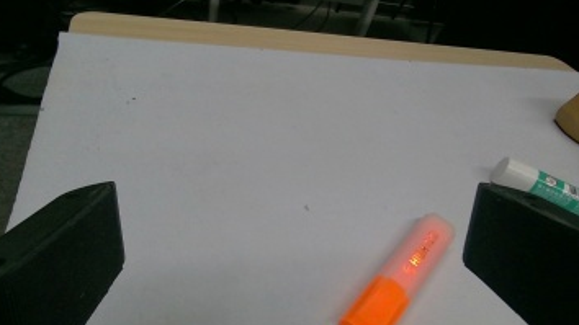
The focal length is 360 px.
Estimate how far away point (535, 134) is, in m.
0.397
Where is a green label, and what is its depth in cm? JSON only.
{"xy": [550, 188], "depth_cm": 29.6}
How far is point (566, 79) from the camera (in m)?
0.529
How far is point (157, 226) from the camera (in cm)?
22.0
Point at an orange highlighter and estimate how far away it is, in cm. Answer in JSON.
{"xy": [370, 319], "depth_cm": 19.6}
